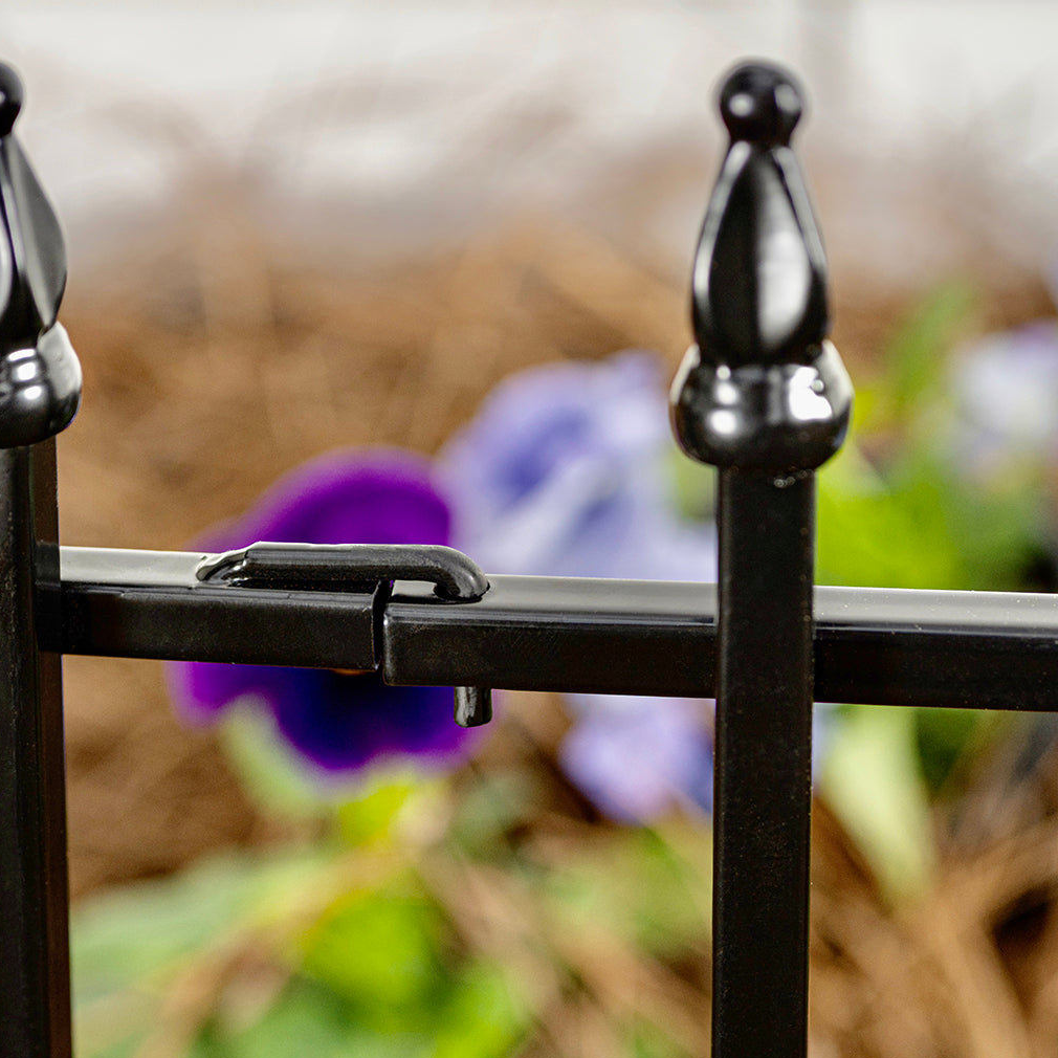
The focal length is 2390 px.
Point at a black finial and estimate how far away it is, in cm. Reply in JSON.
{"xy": [761, 300], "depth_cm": 29.8}
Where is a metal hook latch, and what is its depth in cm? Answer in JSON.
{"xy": [360, 577], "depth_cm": 32.8}
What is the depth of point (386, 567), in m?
0.327
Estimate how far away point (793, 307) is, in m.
0.298
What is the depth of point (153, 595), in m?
0.335
